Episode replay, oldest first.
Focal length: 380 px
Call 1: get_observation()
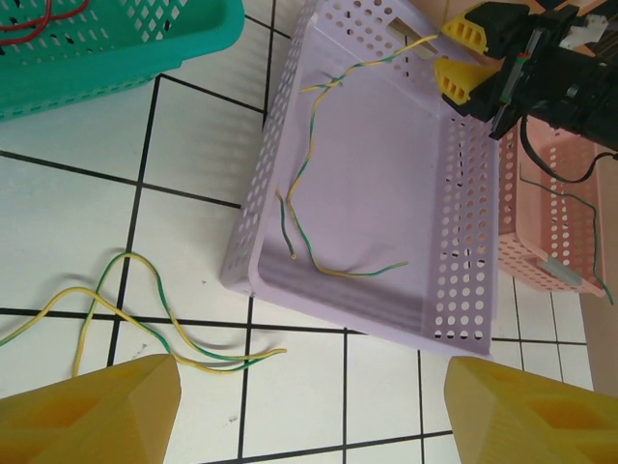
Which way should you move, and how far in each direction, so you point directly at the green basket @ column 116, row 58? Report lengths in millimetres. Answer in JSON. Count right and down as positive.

{"right_mm": -102, "down_mm": -67}

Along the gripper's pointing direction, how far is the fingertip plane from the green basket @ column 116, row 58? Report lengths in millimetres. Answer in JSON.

{"result_mm": 148}

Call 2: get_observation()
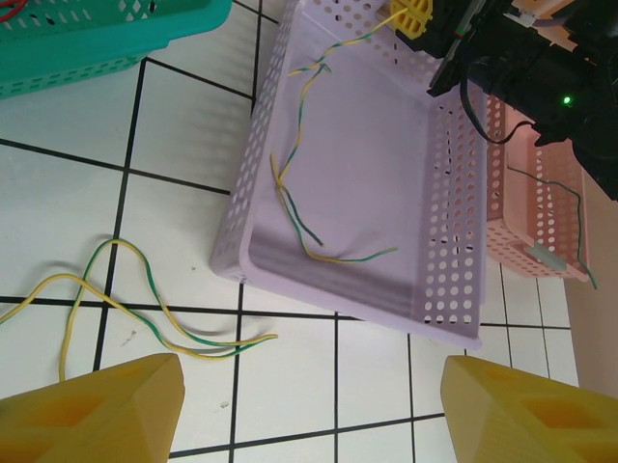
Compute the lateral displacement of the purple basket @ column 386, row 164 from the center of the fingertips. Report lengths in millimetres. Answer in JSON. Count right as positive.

{"right_mm": 89}

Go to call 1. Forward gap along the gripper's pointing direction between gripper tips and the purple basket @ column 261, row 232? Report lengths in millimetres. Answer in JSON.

{"result_mm": 152}

